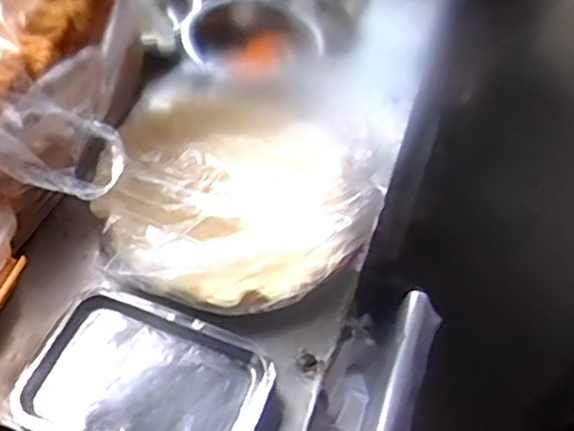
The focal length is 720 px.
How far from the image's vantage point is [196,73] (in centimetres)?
104.1

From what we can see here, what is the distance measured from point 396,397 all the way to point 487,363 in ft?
2.008

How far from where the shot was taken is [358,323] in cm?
103.0

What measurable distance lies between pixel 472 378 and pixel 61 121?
1.023 meters

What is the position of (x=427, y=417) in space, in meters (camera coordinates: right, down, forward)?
(0.274, 0.397, 1.463)

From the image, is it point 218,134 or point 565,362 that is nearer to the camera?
point 218,134

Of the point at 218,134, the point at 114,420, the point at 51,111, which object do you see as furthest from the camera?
the point at 218,134

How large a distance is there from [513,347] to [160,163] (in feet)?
2.814

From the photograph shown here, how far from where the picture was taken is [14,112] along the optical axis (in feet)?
2.530

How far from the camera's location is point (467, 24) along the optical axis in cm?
126.3

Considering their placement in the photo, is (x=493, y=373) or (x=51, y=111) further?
(x=493, y=373)

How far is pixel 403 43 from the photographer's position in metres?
1.239

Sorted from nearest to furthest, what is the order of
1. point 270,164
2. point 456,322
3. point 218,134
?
point 270,164 → point 218,134 → point 456,322

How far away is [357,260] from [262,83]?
0.967ft

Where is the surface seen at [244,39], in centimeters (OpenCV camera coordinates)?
(-6.9, -28.3, 115.4)

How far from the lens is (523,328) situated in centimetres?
149.5

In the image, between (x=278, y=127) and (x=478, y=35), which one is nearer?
(x=278, y=127)

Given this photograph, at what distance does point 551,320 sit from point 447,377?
23.8cm

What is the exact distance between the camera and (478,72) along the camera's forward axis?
142.2cm

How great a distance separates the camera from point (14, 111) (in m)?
0.771

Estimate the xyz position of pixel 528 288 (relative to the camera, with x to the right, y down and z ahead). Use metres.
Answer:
(0.471, 0.141, 1.463)

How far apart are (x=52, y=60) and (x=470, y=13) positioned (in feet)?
2.383

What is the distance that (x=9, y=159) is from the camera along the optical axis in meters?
0.754
